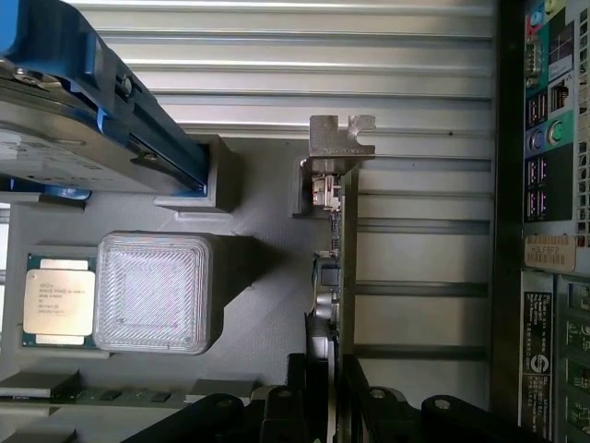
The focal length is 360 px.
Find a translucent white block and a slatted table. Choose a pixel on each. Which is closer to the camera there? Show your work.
Translucent white block: pixel (156, 293), depth ≈ 8.3 cm
Slatted table: pixel (416, 55), depth ≈ 23.5 cm
Compare the depths: 8.3 < 23.5
Closer to the camera: translucent white block
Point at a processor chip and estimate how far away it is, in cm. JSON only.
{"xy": [57, 300], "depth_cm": 21.1}
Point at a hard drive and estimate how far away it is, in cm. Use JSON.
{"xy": [83, 121], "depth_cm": 9.9}
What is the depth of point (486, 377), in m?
0.225
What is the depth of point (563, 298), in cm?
20.3
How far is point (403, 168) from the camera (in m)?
0.232
